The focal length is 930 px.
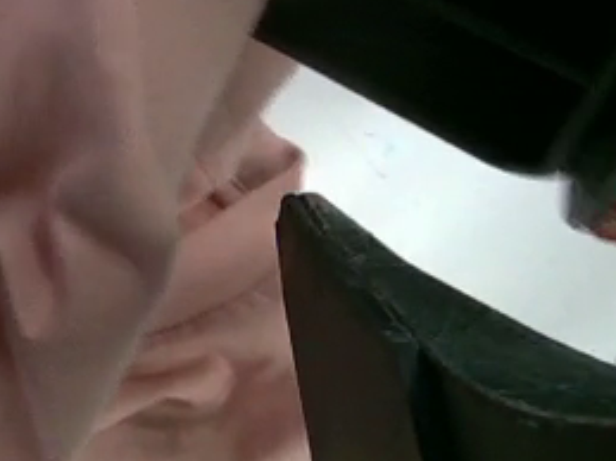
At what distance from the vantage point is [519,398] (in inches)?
2.88

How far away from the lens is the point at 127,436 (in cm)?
23.2

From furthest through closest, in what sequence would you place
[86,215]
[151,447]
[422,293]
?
1. [151,447]
2. [86,215]
3. [422,293]

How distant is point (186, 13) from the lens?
118mm

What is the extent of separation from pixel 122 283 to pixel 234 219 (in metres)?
0.112

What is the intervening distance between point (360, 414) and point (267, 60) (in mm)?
66

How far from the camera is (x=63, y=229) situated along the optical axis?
0.426 ft

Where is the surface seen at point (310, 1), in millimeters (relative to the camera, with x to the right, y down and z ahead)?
(0, -34, 136)

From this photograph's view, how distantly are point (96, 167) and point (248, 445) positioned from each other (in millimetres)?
140

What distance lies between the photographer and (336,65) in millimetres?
142

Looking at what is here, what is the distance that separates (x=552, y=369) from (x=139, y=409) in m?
0.163

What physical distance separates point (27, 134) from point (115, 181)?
18 millimetres

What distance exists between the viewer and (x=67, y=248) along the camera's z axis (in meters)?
0.131

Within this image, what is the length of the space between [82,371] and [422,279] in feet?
0.192

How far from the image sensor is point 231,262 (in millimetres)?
241

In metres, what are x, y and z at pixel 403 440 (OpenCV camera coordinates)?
(0.008, 0.018, 0.086)

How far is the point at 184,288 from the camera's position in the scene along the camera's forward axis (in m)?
0.234

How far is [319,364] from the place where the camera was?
122 mm

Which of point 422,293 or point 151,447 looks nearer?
point 422,293

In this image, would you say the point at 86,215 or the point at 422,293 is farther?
the point at 86,215

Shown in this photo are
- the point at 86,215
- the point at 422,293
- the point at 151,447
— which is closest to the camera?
the point at 422,293

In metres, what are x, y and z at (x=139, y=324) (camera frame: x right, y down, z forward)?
(-0.025, 0.014, 0.139)

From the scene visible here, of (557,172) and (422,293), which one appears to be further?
(557,172)
